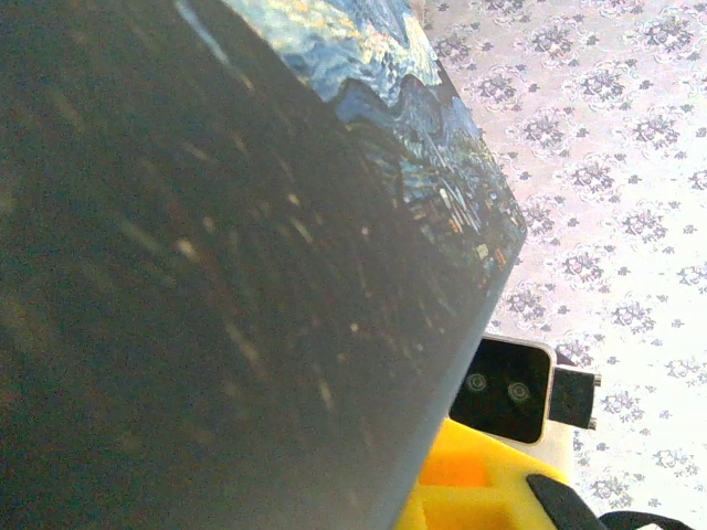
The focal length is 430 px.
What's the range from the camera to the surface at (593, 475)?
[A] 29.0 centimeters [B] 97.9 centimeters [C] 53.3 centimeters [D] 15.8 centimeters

C

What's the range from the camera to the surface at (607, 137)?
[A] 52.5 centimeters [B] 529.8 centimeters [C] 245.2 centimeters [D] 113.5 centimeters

A

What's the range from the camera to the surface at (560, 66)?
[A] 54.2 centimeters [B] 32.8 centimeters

A

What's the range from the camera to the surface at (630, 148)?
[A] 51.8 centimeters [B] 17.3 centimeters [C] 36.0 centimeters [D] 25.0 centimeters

A

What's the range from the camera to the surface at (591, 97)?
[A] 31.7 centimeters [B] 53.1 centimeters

B

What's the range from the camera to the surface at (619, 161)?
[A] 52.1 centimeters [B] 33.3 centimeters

A

